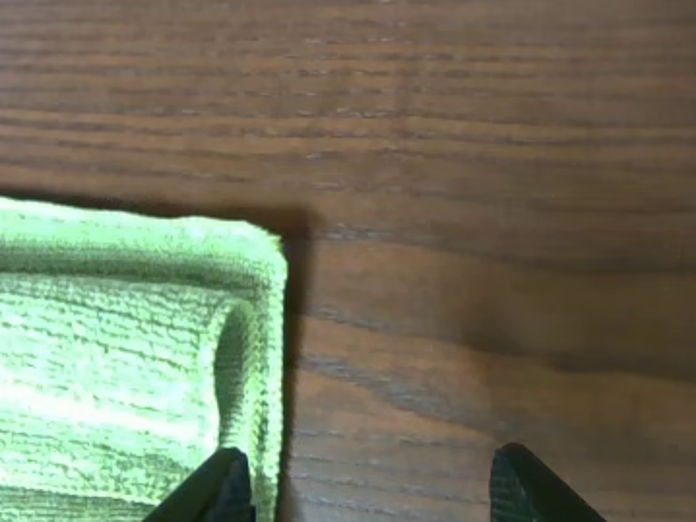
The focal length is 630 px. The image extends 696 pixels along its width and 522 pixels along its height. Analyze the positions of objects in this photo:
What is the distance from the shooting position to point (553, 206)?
0.169 m

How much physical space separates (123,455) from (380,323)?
0.254ft

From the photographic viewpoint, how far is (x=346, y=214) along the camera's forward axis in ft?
0.592

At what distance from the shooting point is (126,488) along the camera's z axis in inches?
6.58

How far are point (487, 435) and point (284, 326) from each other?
0.204 ft

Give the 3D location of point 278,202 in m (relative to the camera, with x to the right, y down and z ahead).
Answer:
(-0.020, -0.017, 0.185)

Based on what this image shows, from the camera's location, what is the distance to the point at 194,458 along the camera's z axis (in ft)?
0.543

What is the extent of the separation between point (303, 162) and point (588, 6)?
0.309 feet

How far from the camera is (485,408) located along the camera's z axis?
0.162m

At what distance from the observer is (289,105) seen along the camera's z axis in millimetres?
192

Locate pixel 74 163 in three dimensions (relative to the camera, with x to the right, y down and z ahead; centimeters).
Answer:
(-8.7, -3.1, 20.2)

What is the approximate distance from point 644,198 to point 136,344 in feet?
0.452

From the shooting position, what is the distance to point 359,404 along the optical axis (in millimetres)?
168

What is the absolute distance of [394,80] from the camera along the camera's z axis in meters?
0.187

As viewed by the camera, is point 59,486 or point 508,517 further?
point 59,486

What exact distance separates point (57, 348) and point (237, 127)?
0.081m

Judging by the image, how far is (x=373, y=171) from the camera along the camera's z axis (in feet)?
0.596

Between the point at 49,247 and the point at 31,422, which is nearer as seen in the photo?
the point at 31,422

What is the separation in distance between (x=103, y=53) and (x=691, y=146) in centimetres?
18.2

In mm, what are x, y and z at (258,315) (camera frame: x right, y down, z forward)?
(-24, 15, 173)

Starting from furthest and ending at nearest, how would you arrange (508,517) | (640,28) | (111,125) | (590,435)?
1. (111,125)
2. (640,28)
3. (590,435)
4. (508,517)

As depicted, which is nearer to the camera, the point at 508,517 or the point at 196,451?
the point at 508,517

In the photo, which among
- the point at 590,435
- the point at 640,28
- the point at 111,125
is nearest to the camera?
the point at 590,435
